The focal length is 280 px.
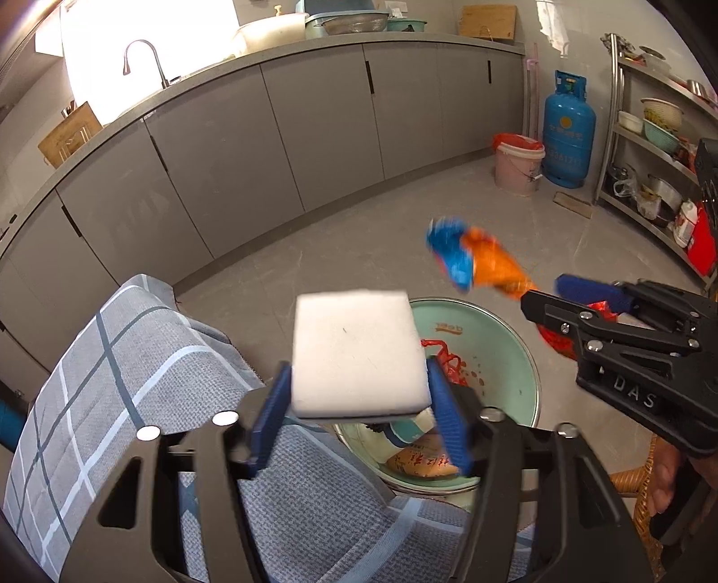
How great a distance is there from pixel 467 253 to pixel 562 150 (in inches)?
59.24

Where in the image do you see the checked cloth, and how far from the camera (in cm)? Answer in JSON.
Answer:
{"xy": [134, 358], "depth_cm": 20.1}

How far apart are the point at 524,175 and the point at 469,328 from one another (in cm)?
113.5

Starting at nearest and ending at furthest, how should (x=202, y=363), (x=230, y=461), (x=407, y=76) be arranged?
(x=230, y=461) → (x=202, y=363) → (x=407, y=76)

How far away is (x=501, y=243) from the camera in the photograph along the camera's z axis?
3.068 feet

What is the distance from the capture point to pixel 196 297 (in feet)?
3.336

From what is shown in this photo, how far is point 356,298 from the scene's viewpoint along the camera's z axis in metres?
0.123

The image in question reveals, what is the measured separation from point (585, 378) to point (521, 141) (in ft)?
4.599

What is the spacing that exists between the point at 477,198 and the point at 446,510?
4.175 ft

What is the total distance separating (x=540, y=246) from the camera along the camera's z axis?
89.2 centimetres

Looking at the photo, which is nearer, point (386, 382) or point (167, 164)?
point (386, 382)

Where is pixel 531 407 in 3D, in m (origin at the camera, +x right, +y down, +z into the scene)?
(0.178, 0.114, 0.223)

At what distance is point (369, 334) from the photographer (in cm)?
11.3

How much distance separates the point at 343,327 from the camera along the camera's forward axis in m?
0.115

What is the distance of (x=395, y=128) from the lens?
1056mm

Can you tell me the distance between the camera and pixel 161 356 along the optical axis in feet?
0.652

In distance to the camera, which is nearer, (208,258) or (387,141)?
(208,258)

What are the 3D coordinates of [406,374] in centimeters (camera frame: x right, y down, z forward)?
(1.9, 3.0, 10.1)
